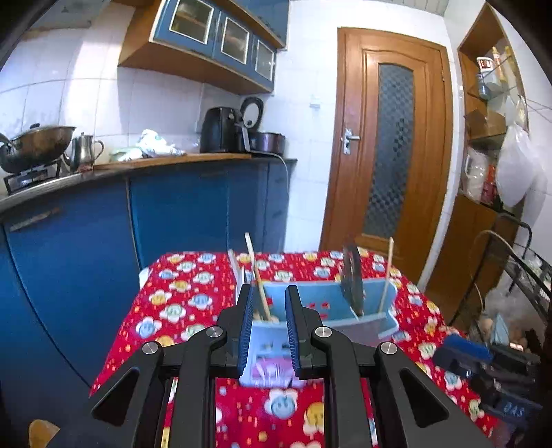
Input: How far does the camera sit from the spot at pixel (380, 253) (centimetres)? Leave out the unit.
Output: 143
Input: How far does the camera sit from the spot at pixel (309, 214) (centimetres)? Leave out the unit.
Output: 159
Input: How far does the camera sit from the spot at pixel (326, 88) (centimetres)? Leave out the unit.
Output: 122
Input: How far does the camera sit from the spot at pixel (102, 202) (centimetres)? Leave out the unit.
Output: 41
